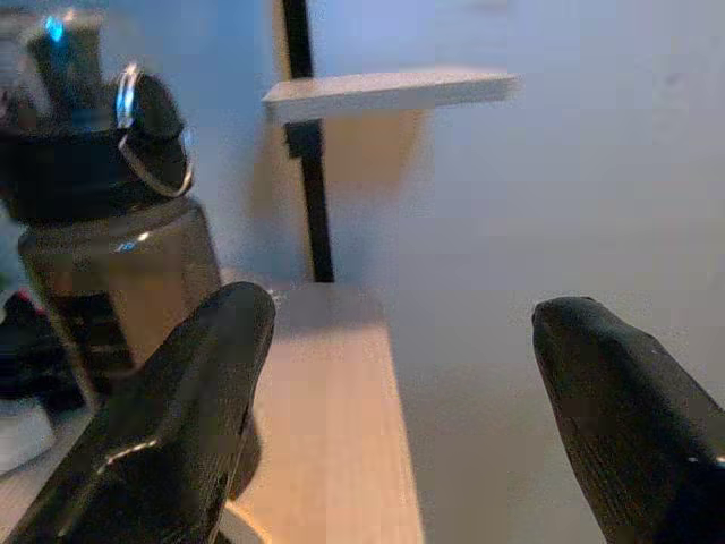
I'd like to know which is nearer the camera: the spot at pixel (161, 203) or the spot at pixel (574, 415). the spot at pixel (574, 415)
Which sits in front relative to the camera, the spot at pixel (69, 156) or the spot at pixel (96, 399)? the spot at pixel (69, 156)
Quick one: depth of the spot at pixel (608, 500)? roughly 6.9 centimeters
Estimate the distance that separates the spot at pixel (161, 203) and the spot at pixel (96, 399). roughly 9.2 centimeters
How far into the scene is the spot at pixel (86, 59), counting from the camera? roughly 15.6 centimeters
